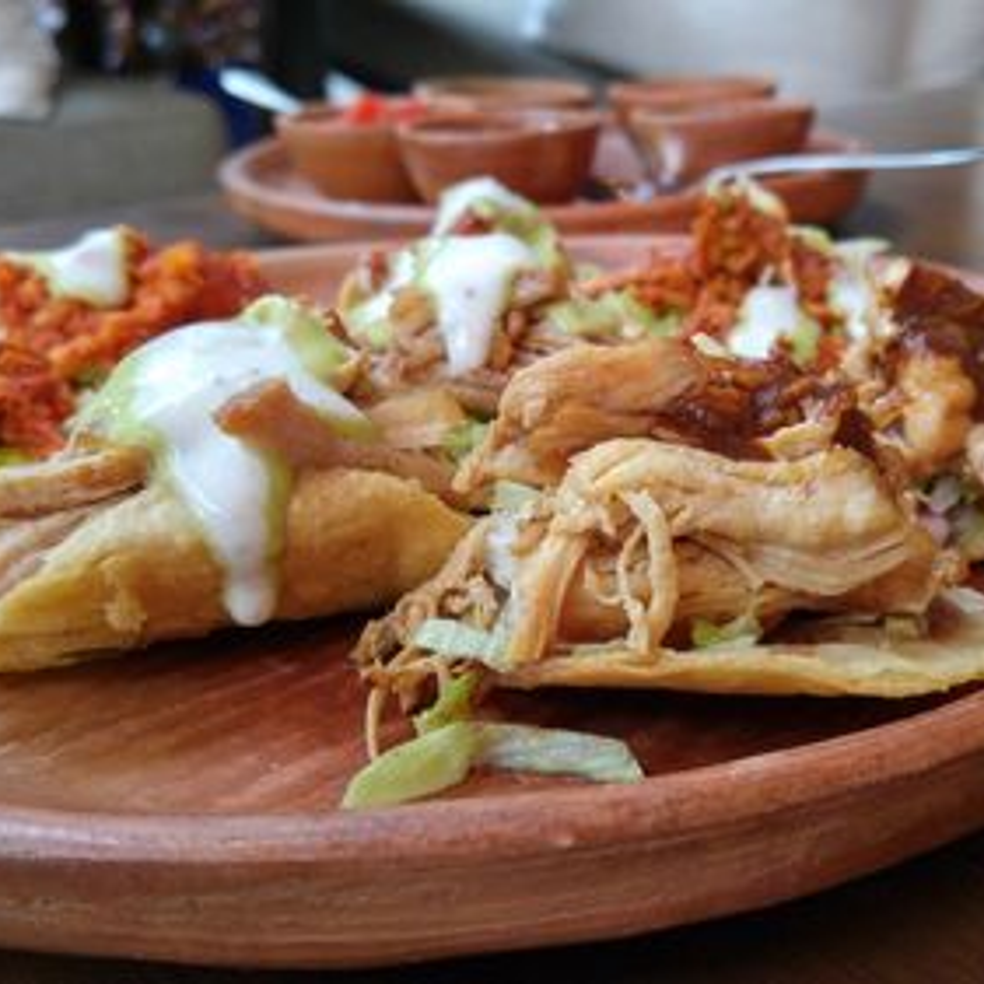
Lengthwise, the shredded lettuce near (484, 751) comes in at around 4.7 centimetres.
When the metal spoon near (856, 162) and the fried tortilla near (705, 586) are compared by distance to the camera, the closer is the fried tortilla.
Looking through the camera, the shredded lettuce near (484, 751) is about 37.5 centimetres away.
